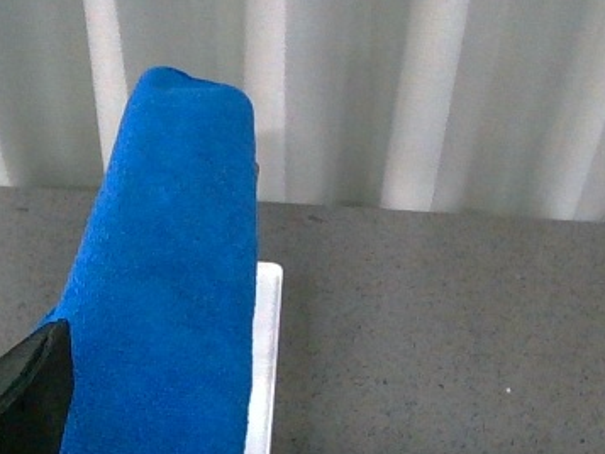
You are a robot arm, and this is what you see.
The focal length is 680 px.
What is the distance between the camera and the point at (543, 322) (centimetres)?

55.3 centimetres

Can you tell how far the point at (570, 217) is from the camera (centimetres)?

69.2 centimetres

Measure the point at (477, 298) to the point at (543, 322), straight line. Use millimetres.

55 millimetres

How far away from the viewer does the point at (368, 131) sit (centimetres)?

66.1 centimetres

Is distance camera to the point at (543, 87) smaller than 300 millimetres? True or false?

false

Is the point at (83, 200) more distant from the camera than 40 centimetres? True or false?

true

